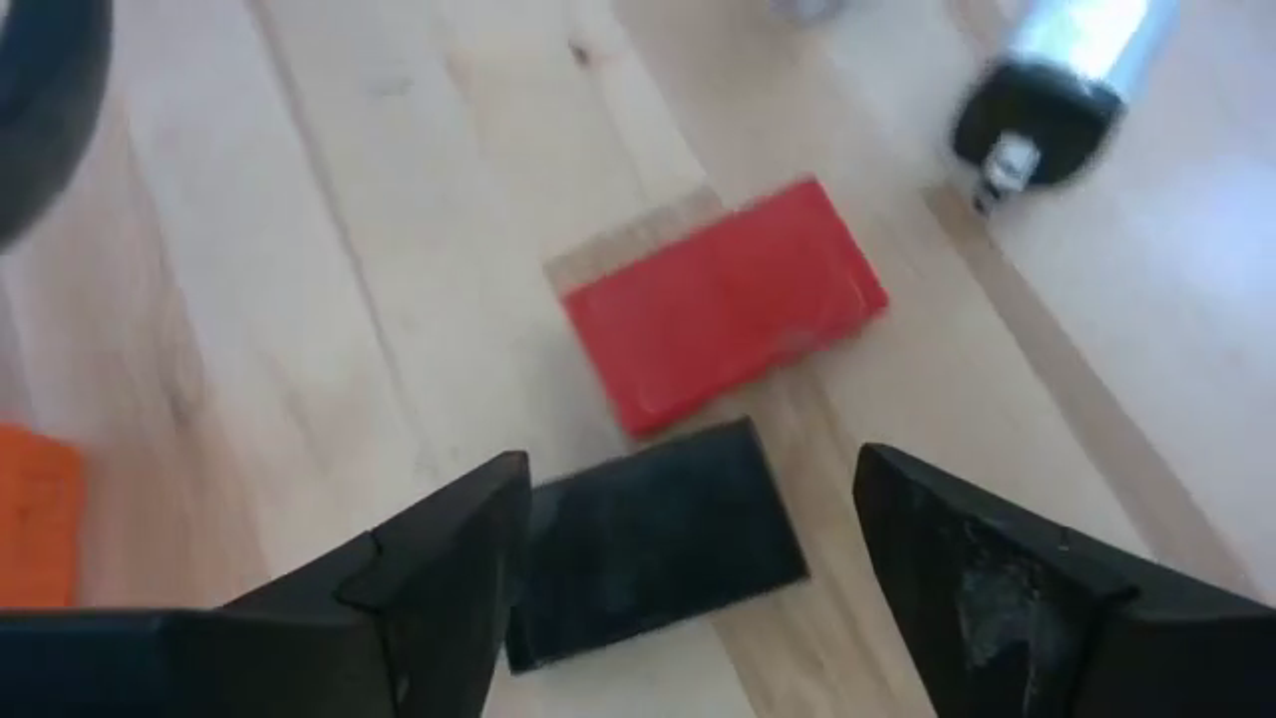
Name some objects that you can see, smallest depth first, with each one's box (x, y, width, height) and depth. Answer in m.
black and silver cylinder: [951, 0, 227, 211], 0.127 m
black rectangular block: [506, 419, 301, 253], 0.127 m
red rectangular block: [564, 180, 323, 255], 0.136 m

